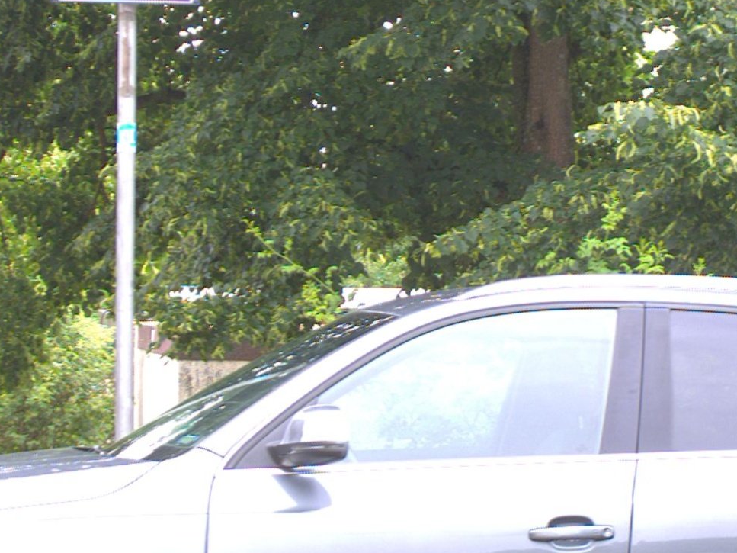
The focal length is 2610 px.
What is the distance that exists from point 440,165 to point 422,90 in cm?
79

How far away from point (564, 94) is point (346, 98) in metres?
1.28

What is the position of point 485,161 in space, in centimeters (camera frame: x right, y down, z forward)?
(66, -65, 1481)

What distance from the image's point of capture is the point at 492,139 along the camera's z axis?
13.3m

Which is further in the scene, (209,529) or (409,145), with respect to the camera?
(409,145)

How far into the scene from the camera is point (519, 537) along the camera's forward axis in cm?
638

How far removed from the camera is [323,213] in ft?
38.8

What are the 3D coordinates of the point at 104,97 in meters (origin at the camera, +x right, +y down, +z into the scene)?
(-1.40, -0.95, 13.90)

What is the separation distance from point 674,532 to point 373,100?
19.8ft

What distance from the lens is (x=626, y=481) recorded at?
21.5ft

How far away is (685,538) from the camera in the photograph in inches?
254

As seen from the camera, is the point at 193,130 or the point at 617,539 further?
the point at 193,130

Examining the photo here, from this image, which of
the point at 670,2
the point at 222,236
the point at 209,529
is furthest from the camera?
the point at 222,236

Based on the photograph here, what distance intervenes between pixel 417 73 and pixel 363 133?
182 centimetres

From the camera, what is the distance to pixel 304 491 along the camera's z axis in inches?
252

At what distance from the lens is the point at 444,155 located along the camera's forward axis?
43.5ft

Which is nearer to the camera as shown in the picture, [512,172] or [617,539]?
[617,539]

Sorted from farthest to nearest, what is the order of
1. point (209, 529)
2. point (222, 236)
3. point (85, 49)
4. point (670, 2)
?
point (85, 49) > point (222, 236) > point (670, 2) > point (209, 529)

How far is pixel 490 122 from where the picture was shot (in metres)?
13.5

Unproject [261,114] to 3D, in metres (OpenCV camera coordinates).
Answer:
(-0.50, -0.76, 12.28)

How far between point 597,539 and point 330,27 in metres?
6.21

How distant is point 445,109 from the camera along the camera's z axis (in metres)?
12.2

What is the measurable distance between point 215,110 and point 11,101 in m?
1.97
